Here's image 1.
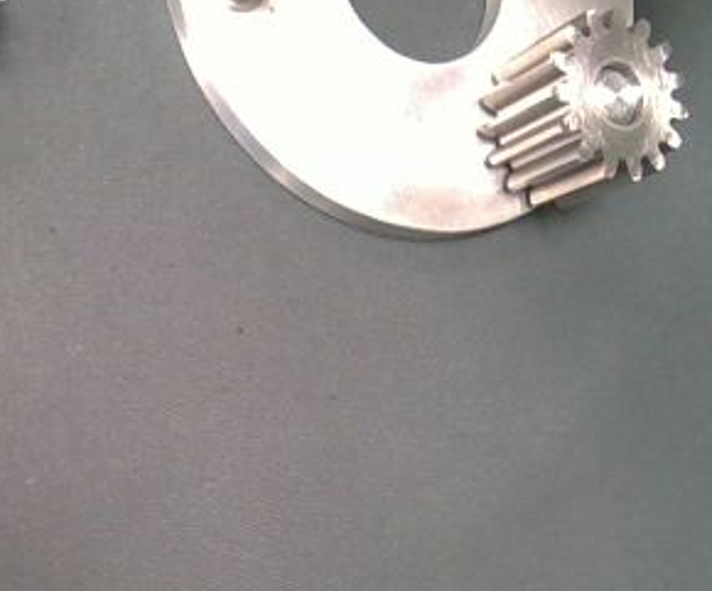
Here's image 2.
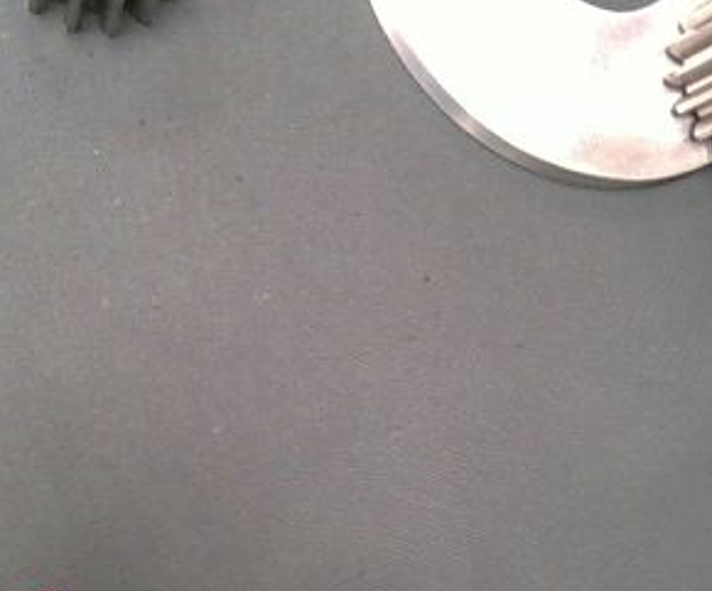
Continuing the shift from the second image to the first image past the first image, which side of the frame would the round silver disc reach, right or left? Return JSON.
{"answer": "left"}

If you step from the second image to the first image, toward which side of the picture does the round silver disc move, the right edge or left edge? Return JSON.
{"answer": "left edge"}

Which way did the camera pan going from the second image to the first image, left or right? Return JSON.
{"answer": "right"}

